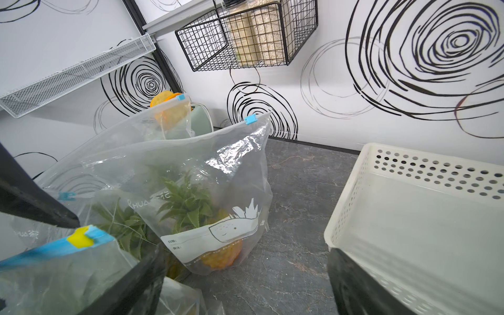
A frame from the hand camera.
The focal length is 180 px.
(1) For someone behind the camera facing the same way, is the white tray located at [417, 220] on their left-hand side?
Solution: no
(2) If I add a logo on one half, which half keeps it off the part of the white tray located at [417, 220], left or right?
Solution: left
